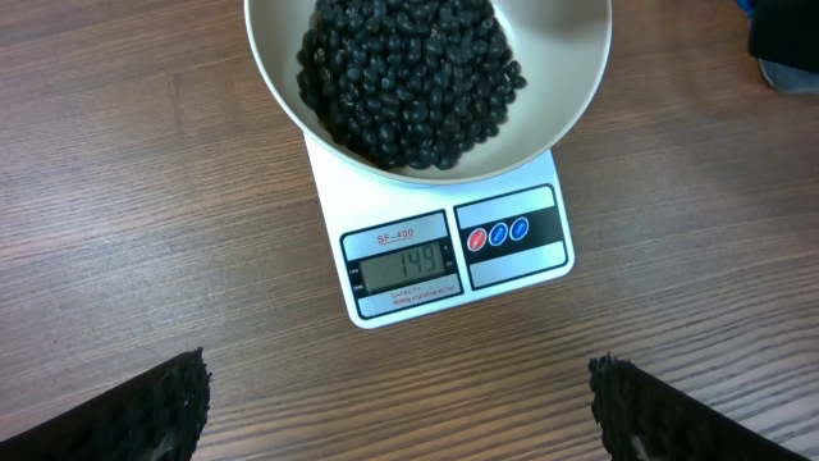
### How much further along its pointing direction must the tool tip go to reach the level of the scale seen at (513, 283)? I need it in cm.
15.7 centimetres

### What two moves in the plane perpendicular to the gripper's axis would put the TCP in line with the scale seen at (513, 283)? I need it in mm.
Right: 67 millimetres, then down: 77 millimetres

